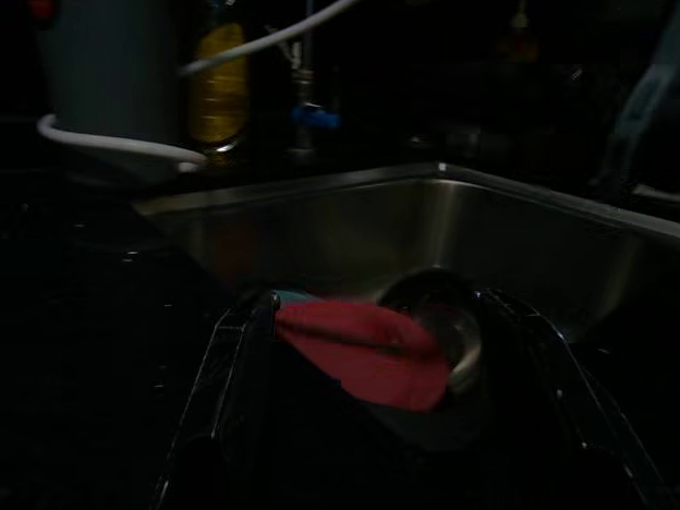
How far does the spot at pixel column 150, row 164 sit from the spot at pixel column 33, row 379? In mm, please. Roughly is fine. 273
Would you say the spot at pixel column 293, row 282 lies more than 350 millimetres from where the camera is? Yes.
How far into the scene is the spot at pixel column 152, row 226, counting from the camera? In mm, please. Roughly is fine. 354
